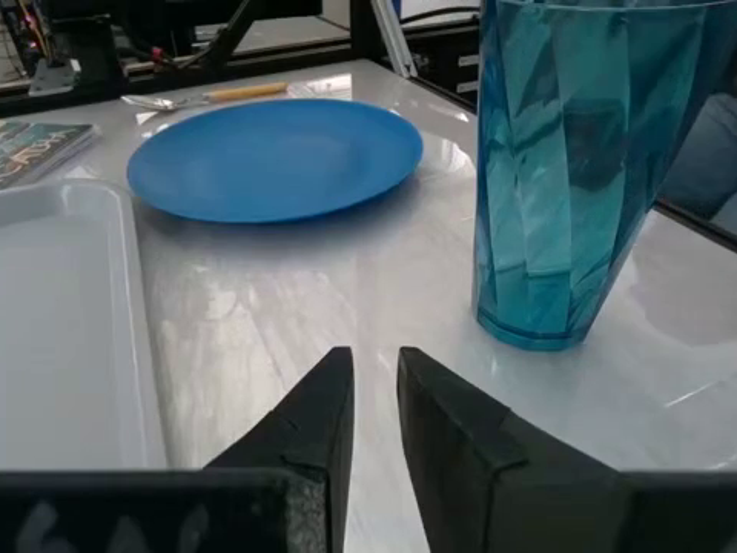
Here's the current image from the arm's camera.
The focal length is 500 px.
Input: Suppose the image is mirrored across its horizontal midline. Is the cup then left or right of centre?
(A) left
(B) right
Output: (B) right
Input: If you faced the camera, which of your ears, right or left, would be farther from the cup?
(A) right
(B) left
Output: (A) right
